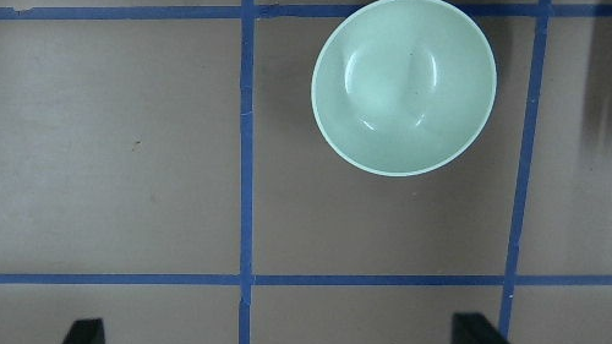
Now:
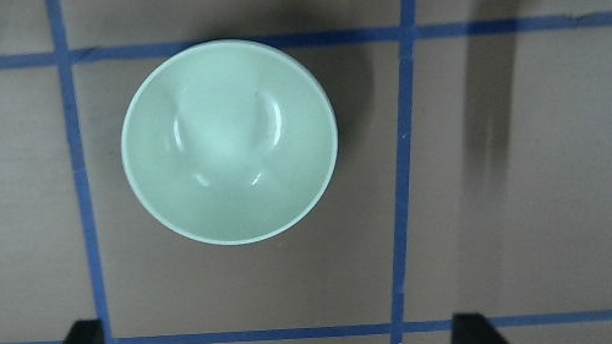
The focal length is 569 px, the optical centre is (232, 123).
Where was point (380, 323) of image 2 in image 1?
[494, 275]
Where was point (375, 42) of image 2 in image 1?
[515, 16]
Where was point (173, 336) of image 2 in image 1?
[305, 276]
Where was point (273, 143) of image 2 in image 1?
[425, 96]
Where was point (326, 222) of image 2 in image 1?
[456, 175]
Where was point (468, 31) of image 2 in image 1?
[595, 13]
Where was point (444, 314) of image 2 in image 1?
[552, 269]
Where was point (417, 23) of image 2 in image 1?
[553, 3]
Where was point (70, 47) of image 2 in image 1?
[255, 3]
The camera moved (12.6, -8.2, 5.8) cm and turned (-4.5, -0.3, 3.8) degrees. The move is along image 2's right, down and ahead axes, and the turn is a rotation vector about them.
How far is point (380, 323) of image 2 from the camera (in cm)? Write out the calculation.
In image 1: (494, 275)
Lens distortion: small
With the camera's turn undone = (494, 275) rotated by (4.5, 0.3, -3.8) degrees = (501, 211)
Parallax in x = 501 - 380 = 121 px
Pixels from centre = 501 - 232 = 269 px
Depth = (focal length · move right - pixels from centre · move ahead) / parallax = (569 · 12.6 - 269 · 5.8) / 121 = (7169.4 - 1560.2) / 121 = 5609.2 / 121 = 46.4 cm
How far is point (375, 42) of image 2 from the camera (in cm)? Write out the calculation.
In image 1: (515, 16)
Lens distortion: small
With the camera's turn undone = (515, 16) rotated by (4.5, 0.3, -3.8) degrees = (515, -51)
Parallax in x = 515 - 375 = 140 px
Pixels from centre = 515 - 232 = 283 px
Depth = (focal length · move right - pixels from centre · move ahead) / parallax = (569 · 12.6 - 283 · 5.8) / 140 = (7169.4 - 1641.4) / 140 = 5528 / 140 = 39.5 cm
